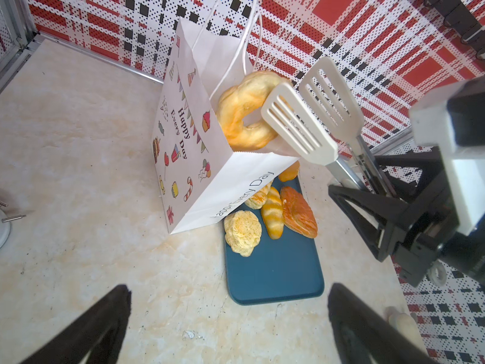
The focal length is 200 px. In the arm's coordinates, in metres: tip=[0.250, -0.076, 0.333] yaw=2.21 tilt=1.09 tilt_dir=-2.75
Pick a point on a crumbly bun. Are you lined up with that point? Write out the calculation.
Crumbly bun: at (242, 231)
Where the gripper would land if lowered vertically: (146, 316)
Error right in the image ≈ 0.158 m
Error up in the image ≈ 0.139 m
Image right, in the arm's axes = (cos(yaw), sin(yaw)) = (cos(2.21), sin(2.21)) = (-0.597, 0.803)
Image up, in the arm's axes = (-sin(yaw), cos(yaw)) = (-0.803, -0.597)
Move = error right × image right + error up × image up = 0.158 × (-0.597, 0.803) + 0.139 × (-0.803, -0.597) = (-0.206, 0.044) m
Target = tip + move = (0.250, -0.076) + (-0.206, 0.044) = (0.044, -0.032) m
Length of the move = √((-0.206)² + 0.044²) = 0.211 m
Lined up (within 0.02 m)? 0.211 ≥ 0.02, so no
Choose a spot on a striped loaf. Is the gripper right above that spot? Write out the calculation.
Striped loaf: at (272, 213)
Where the gripper would land if lowered vertically: (146, 316)
Error right in the image ≈ 0.251 m
Error up in the image ≈ 0.200 m
Image right, in the arm's axes = (cos(yaw), sin(yaw)) = (cos(2.21), sin(2.21)) = (-0.597, 0.803)
Image up, in the arm's axes = (-sin(yaw), cos(yaw)) = (-0.803, -0.597)
Move = error right × image right + error up × image up = 0.251 × (-0.597, 0.803) + 0.200 × (-0.803, -0.597) = (-0.310, 0.082) m
Target = tip + move = (0.250, -0.076) + (-0.310, 0.082) = (-0.060, 0.006) m
Length of the move = √((-0.310)² + 0.082²) = 0.321 m
Lined up (within 0.02 m)? 0.321 ≥ 0.02, so no
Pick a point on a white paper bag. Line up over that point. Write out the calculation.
White paper bag: at (195, 176)
Where the gripper would land if lowered vertically: (146, 316)
Error right in the image ≈ 0.014 m
Error up in the image ≈ 0.149 m
Image right, in the arm's axes = (cos(yaw), sin(yaw)) = (cos(2.21), sin(2.21)) = (-0.597, 0.803)
Image up, in the arm's axes = (-sin(yaw), cos(yaw)) = (-0.803, -0.597)
Move = error right × image right + error up × image up = 0.014 × (-0.597, 0.803) + 0.149 × (-0.803, -0.597) = (-0.128, -0.078) m
Target = tip + move = (0.250, -0.076) + (-0.128, -0.078) = (0.122, -0.154) m
Length of the move = √((-0.128)² + (-0.078)²) = 0.150 m
Already lined up (within 0.02 m)? 0.150 ≥ 0.02, so no
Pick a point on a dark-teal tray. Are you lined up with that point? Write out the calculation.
Dark-teal tray: at (273, 277)
Where the gripper would land if lowered vertically: (146, 316)
Error right in the image ≈ 0.263 m
Error up in the image ≈ 0.069 m
Image right, in the arm's axes = (cos(yaw), sin(yaw)) = (cos(2.21), sin(2.21)) = (-0.597, 0.803)
Image up, in the arm's axes = (-sin(yaw), cos(yaw)) = (-0.803, -0.597)
Move = error right × image right + error up × image up = 0.263 × (-0.597, 0.803) + 0.069 × (-0.803, -0.597) = (-0.212, 0.170) m
Target = tip + move = (0.250, -0.076) + (-0.212, 0.170) = (0.038, 0.094) m
Length of the move = √((-0.212)² + 0.170²) = 0.272 m
Lined up (within 0.02 m)? 0.272 ≥ 0.02, so no
